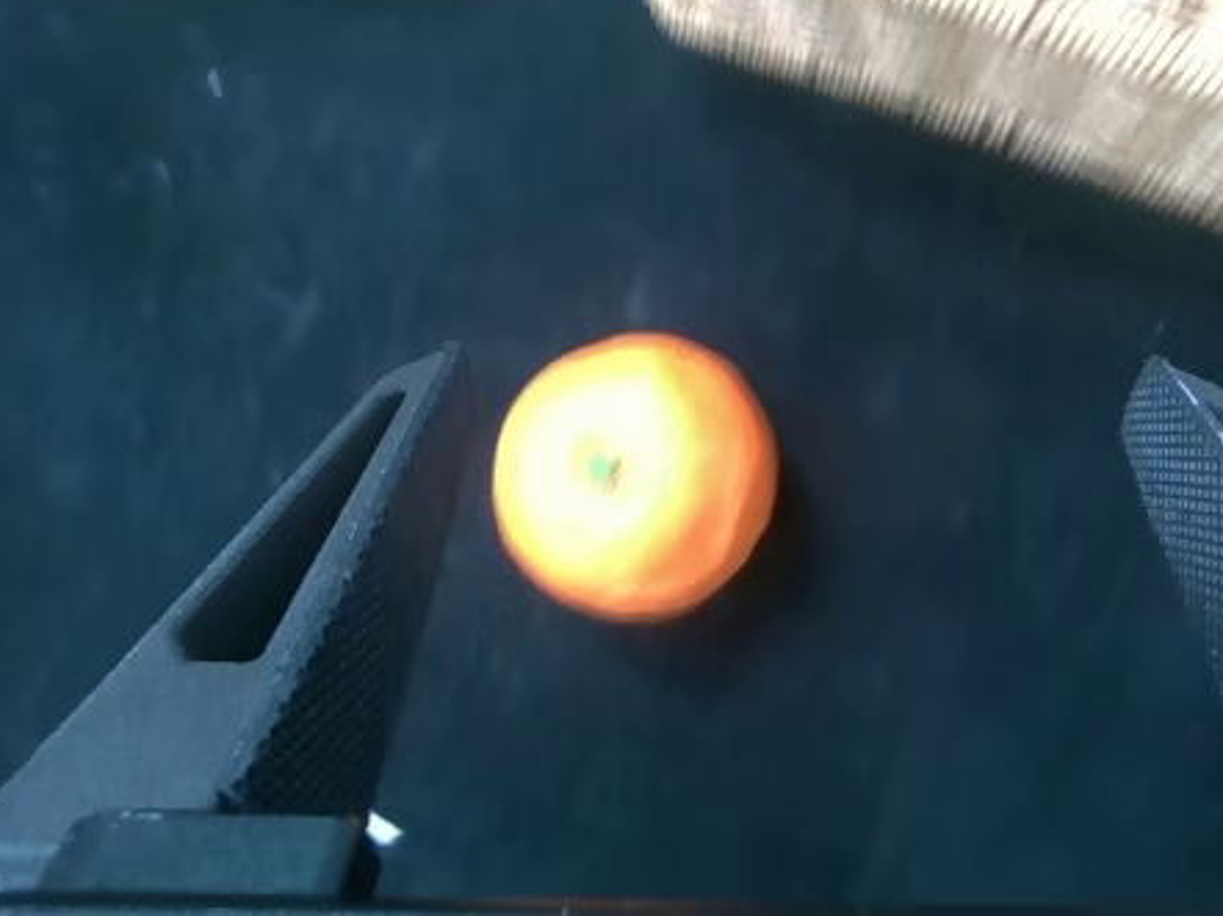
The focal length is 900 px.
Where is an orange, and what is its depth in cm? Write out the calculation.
Pixel: (637, 444)
Endpoints: (635, 333), (635, 618)
Size in the image = 618 - 333 = 285 px
True size: about 7.3 cm
Distance = focal length * true size / size in the image = 900 * 7.3 / 285 = 23.1 cm
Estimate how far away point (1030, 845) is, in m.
0.235
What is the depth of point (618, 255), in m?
0.286
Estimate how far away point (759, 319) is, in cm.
27.3
